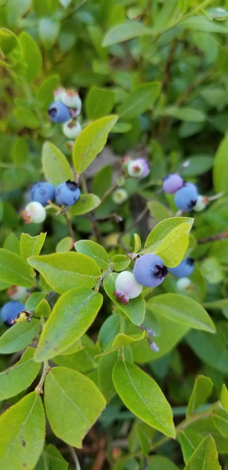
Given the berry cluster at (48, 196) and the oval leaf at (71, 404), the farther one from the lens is the berry cluster.
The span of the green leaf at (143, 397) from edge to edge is 10 mm.
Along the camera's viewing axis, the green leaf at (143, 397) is 142 mm out.
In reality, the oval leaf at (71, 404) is 16 mm wide.
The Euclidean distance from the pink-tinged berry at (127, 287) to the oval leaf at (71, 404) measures 34 mm.
